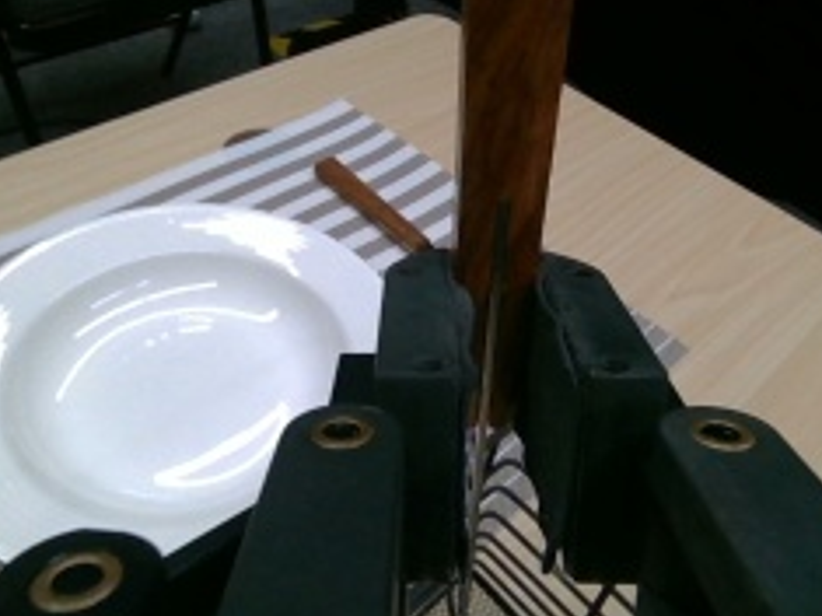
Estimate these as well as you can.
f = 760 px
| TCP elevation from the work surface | 0.222 m |
